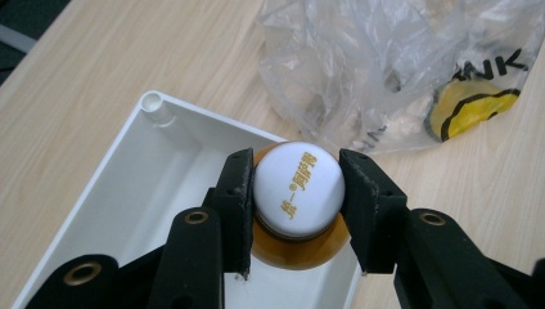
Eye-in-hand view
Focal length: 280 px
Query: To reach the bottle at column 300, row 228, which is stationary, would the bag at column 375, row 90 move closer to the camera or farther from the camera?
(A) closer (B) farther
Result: A
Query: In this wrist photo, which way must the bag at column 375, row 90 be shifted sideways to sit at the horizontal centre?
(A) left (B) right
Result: A
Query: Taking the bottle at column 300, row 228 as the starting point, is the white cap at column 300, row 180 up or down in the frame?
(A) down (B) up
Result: B
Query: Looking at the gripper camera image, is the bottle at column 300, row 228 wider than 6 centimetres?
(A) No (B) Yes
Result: A
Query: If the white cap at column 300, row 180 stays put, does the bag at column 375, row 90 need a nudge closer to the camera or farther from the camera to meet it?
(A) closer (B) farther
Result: A
